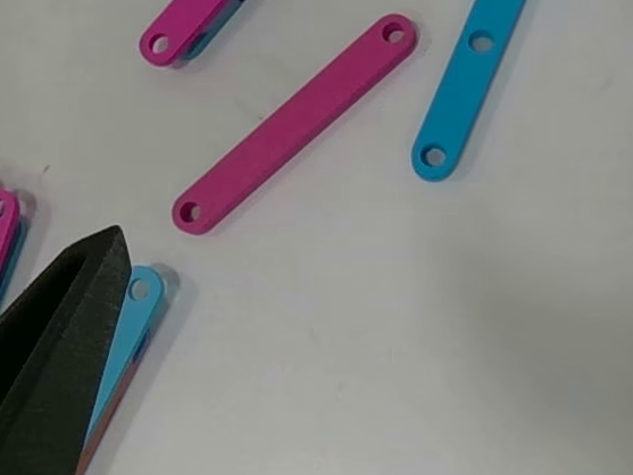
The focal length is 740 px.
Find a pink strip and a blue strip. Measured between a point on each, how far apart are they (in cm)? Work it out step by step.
Pink strip: at (373, 56), depth ~ 30.3 cm
Blue strip: at (479, 50), depth ~ 29.8 cm
Offset in the image plane ~ 4.3 cm
Depth offset = 30.3 - 29.8 = 0.5 cm
Straight-line distance = sqrt(offset in the image plane**2 + depth offset**2) = sqrt(4.3**2 + 0.5**2) = 4.3 cm
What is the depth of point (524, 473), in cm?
26.5
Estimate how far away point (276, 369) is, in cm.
29.4
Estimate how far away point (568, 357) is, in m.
0.269
